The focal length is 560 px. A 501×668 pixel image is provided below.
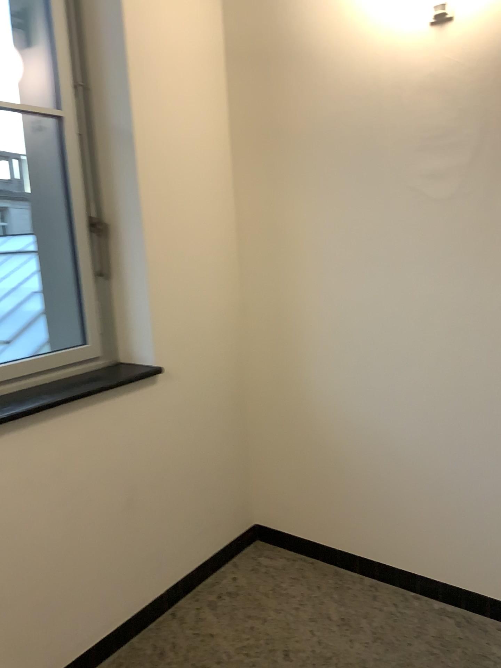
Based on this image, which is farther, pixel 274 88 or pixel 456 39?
pixel 274 88

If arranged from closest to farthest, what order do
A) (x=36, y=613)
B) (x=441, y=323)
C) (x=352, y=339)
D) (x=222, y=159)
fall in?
(x=36, y=613), (x=441, y=323), (x=352, y=339), (x=222, y=159)

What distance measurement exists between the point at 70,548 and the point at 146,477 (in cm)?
42

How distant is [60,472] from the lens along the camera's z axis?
199 cm

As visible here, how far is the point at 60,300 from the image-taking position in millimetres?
2494

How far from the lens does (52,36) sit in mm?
2182

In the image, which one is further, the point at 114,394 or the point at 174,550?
the point at 174,550

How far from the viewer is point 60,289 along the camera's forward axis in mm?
2484

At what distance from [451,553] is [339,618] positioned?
1.80 ft

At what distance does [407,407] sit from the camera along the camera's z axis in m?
2.37

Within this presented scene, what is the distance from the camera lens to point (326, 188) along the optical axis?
2420 millimetres

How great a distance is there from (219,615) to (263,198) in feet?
6.16

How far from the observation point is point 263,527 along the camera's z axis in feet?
9.73

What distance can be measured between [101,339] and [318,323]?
0.97 m

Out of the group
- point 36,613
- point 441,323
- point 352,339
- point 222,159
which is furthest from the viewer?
point 222,159

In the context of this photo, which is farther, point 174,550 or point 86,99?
point 174,550

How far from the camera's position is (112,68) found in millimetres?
2197

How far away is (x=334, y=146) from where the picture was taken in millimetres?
2363

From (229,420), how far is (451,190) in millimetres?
1503

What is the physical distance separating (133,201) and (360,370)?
3.98 feet

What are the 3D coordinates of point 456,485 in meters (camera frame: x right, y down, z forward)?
(0.85, 0.65, 2.29)

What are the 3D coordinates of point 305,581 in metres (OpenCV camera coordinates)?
(0.26, 1.19, 2.59)

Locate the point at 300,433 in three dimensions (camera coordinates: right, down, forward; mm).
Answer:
(249, 522, 2725)
